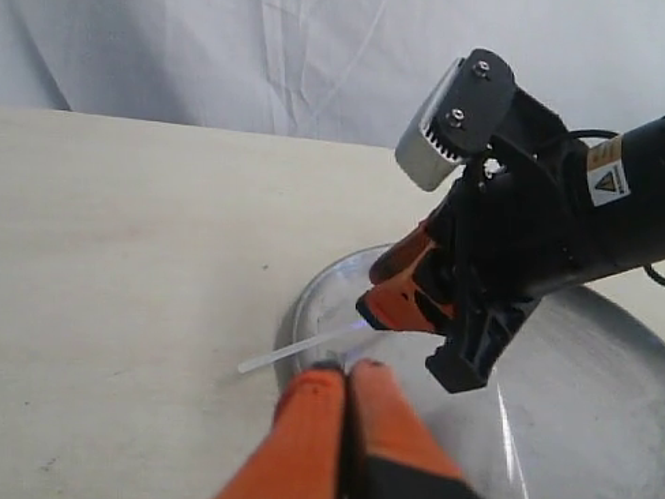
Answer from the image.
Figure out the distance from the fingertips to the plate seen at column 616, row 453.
About 12.5 in
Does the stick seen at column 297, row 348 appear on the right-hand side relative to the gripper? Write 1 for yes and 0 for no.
0
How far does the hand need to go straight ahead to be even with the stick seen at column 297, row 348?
About 9.4 in
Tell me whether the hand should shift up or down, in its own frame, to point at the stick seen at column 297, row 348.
Down
